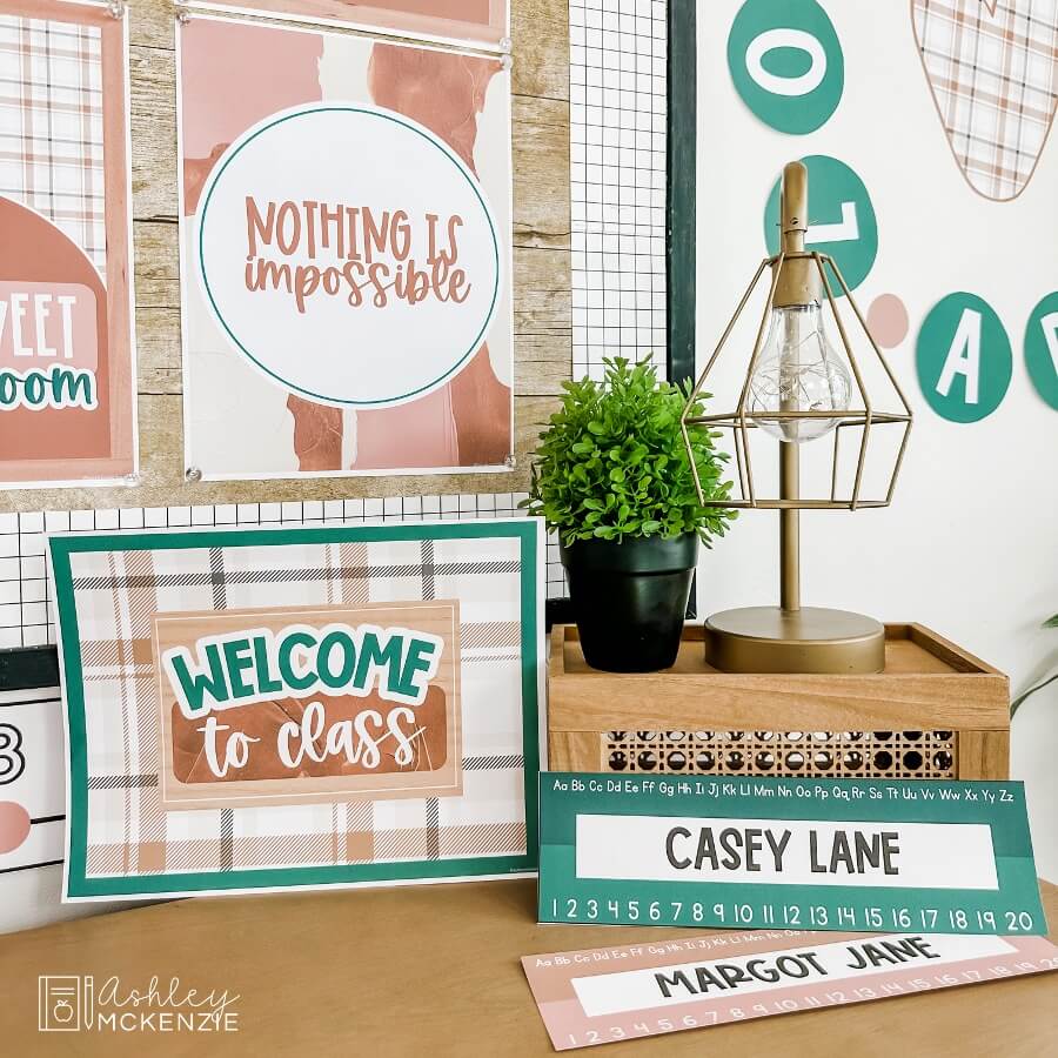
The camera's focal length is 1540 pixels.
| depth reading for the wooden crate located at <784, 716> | 85.4cm. |
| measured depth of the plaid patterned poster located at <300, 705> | 89.2cm. |
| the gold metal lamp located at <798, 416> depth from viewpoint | 84.4cm. |
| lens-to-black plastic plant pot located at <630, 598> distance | 87.2cm. |
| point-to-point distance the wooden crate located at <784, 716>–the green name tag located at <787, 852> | 7.5cm. |
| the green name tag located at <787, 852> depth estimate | 82.7cm. |
